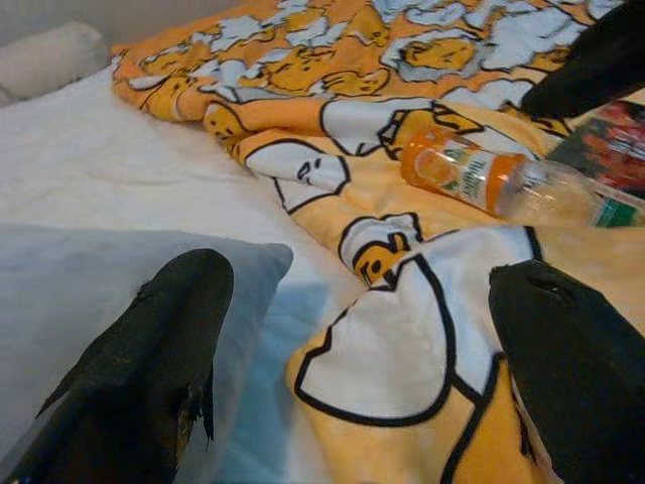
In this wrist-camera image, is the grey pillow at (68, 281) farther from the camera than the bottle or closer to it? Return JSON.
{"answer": "closer"}
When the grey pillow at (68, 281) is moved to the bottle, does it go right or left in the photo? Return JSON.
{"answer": "right"}
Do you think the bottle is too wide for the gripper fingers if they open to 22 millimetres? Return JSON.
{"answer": true}
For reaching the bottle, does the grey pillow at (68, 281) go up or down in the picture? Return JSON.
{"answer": "up"}
